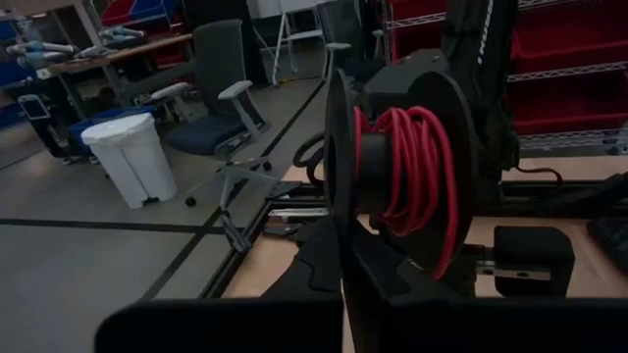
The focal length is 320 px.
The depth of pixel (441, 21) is 1.49 m.
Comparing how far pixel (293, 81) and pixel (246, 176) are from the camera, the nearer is pixel (246, 176).
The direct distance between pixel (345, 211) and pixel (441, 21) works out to 1.69 m.
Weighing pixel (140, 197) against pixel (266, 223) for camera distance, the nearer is pixel (266, 223).
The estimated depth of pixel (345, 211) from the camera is 0.09 m.
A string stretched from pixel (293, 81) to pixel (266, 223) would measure 4.67 m.
